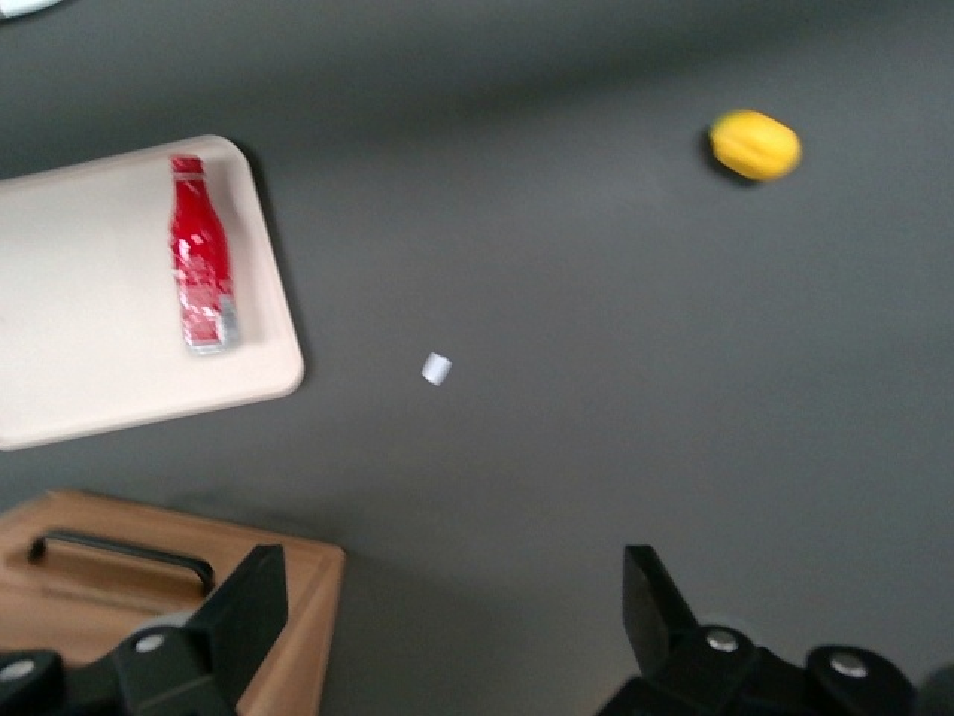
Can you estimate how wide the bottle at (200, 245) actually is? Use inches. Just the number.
2.0
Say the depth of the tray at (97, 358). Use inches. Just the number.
24.3
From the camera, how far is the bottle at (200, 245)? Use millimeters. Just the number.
562
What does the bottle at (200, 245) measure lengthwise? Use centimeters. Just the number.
19.8
